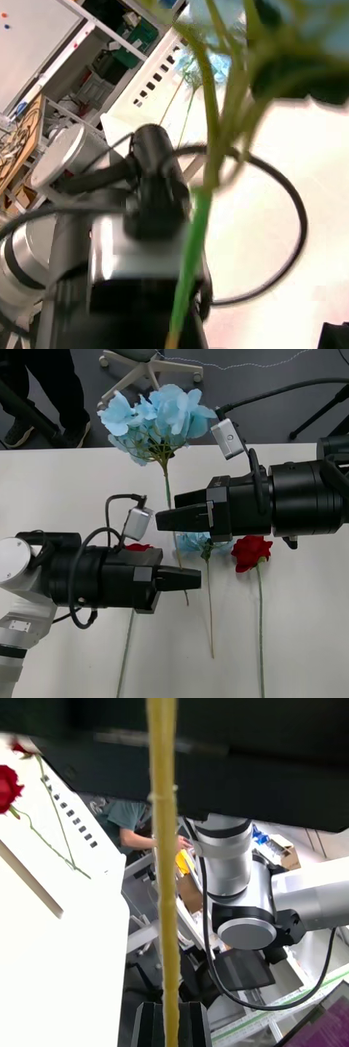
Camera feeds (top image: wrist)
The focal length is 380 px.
<question>Is it the case that the point at (274, 216) lies farther from the camera than the point at (21, 44)?
[A] No [B] Yes</question>
<answer>[A]</answer>
<question>What depth would a depth sensor at the camera report for the point at (19, 22)?
[A] 1.04 meters [B] 2.98 meters [C] 1.48 meters [D] 2.10 meters</question>
<answer>[D]</answer>
<question>Verify: the point at (315, 247) has smaller depth from the camera than the point at (0, 179).
[A] Yes [B] No</question>
<answer>[A]</answer>
<question>How far into the scene is the point at (3, 175), counting from the camera?
[A] 3.14 meters [B] 4.89 meters [C] 2.01 meters</question>
<answer>[C]</answer>
<question>Depth estimate for the point at (341, 243), please.
[A] 0.21 meters [B] 0.43 meters</question>
<answer>[B]</answer>
<question>Give the 3D distance separating the point at (315, 247) and the point at (19, 22).
[A] 1.35 meters [B] 0.83 meters [C] 2.19 meters [D] 3.57 meters</question>
<answer>[C]</answer>
<question>If I drew a straight line from the point at (341, 243) to the point at (3, 175), how long would it be?
[A] 1.94 meters [B] 1.27 meters [C] 4.50 meters [D] 2.95 meters</question>
<answer>[A]</answer>
